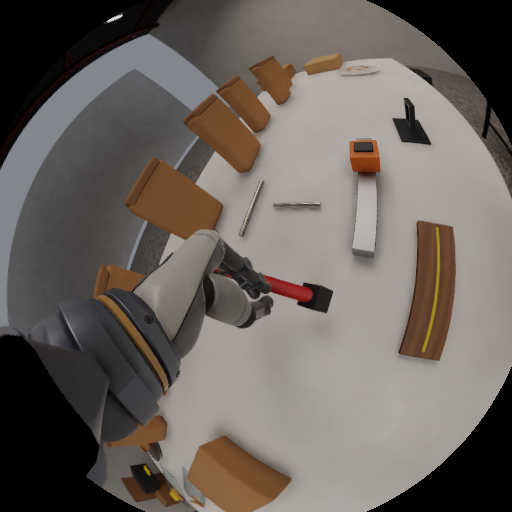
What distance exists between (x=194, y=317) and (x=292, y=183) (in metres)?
0.409

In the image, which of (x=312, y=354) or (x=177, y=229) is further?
(x=177, y=229)

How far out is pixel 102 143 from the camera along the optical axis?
2.851m

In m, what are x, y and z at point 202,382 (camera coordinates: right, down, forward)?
(-0.143, 0.337, 0.343)

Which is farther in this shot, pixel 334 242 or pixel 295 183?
pixel 295 183

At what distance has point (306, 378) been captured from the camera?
226 mm

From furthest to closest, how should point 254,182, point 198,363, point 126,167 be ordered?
point 126,167, point 254,182, point 198,363

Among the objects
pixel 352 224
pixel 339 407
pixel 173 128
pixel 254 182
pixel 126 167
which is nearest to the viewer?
pixel 339 407

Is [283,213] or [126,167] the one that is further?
[126,167]

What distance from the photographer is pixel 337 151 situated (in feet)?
1.138

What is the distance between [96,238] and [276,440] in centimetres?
604.6

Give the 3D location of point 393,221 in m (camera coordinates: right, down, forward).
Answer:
(0.248, -0.062, 0.227)

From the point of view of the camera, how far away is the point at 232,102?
478 millimetres

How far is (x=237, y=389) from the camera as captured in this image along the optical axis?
0.938 ft

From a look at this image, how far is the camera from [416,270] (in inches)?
7.02

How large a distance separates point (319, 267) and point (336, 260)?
0.034 metres

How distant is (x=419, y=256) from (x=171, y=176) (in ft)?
1.844

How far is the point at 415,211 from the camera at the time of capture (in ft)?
0.661

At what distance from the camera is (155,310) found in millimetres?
63

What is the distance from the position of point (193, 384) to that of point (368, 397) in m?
0.433

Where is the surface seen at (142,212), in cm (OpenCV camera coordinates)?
(-27.6, -10.6, 33.5)

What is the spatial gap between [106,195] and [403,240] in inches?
244.76

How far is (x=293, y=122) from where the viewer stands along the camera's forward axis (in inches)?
20.11
